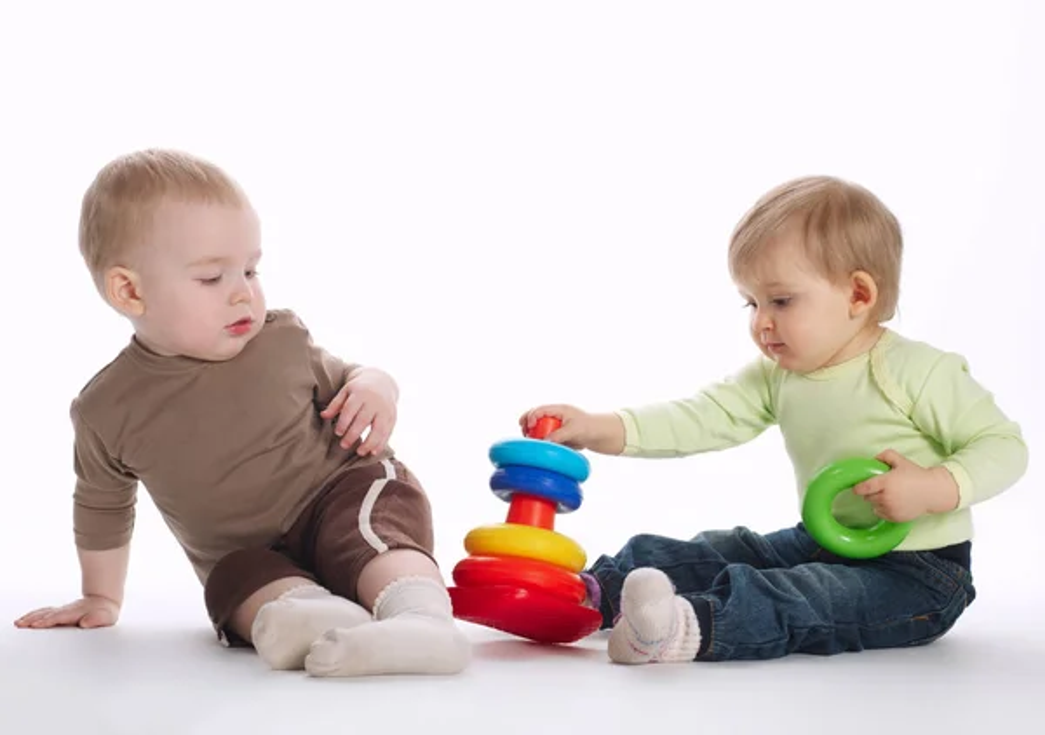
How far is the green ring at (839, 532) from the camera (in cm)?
224.0
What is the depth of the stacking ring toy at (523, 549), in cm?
212.7
